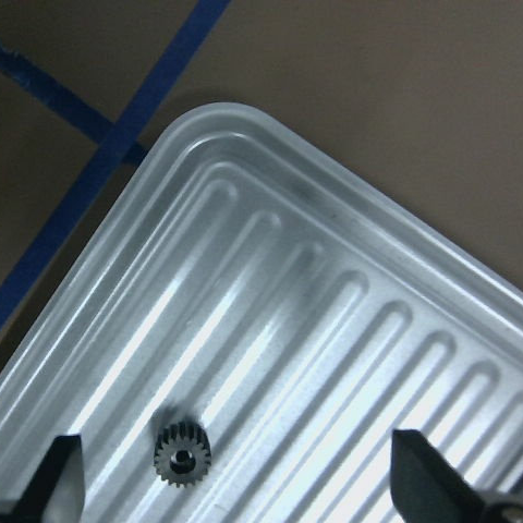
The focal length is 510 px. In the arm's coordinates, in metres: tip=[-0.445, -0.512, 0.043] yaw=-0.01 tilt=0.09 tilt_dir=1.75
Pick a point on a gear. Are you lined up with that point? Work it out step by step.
Gear: at (183, 449)
Going straight down, the gripper lands at: (228, 409)
Gap right in the image: about -0.017 m
Gap up in the image: about -0.011 m
Image right, in the arm's axes = (cos(yaw), sin(yaw)) = (cos(-0.01), sin(-0.01)) = (1.000, -0.010)
Image up, in the arm's axes = (-sin(yaw), cos(yaw)) = (0.010, 1.000)
Move = gap right * image right + gap up * image up = -0.017 * (1.000, -0.010) + (-0.011) * (0.010, 1.000) = (-0.017, -0.011) m
Target = tip + move = (-0.445, -0.512) + (-0.017, -0.011) = (-0.462, -0.523) m
Length of the move = sqrt((-0.017)^2 + (-0.011)^2) = 0.02025 m
Lined up (within 0.02 m)? 0.02025 >= 0.02, so no
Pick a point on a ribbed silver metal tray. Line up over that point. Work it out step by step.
Ribbed silver metal tray: at (253, 294)
Going straight down, the gripper lands at: (228, 409)
Gap right in the image: about 0.010 m
Gap up in the image: about 0.044 m
Image right, in the arm's axes = (cos(yaw), sin(yaw)) = (cos(-0.01), sin(-0.01)) = (1.000, -0.010)
Image up, in the arm's axes = (-sin(yaw), cos(yaw)) = (0.010, 1.000)
Move = gap right * image right + gap up * image up = 0.010 * (1.000, -0.010) + 0.044 * (0.010, 1.000) = (0.010, 0.044) m
Target = tip + move = (-0.445, -0.512) + (0.010, 0.044) = (-0.435, -0.468) m
Length of the move = sqrt(0.010^2 + 0.044^2) = 0.045 m
Lined up already (within 0.02 m)? 0.045 >= 0.02, so no
